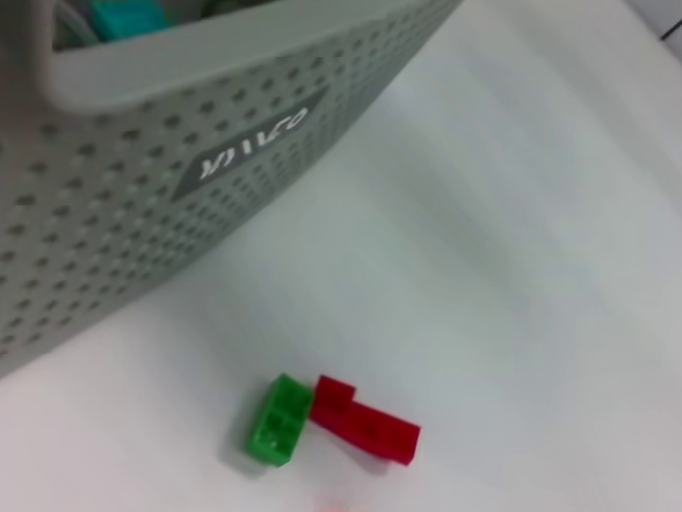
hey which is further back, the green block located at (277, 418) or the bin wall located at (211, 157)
The green block

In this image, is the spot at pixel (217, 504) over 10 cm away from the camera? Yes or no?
Yes

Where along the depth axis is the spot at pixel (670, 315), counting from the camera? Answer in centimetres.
47.2 cm

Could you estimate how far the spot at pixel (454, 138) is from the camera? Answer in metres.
0.441 m

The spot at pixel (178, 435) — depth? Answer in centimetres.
25.0 cm

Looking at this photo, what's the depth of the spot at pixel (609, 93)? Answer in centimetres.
60.3 cm

